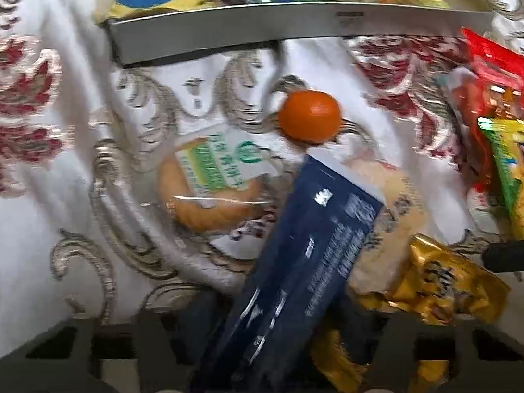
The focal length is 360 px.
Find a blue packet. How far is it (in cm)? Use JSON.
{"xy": [304, 264], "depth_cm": 13.7}
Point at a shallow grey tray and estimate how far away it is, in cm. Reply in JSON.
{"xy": [151, 37], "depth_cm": 20.3}
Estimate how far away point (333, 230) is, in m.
0.14
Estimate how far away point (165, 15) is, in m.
0.19
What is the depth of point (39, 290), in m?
0.13
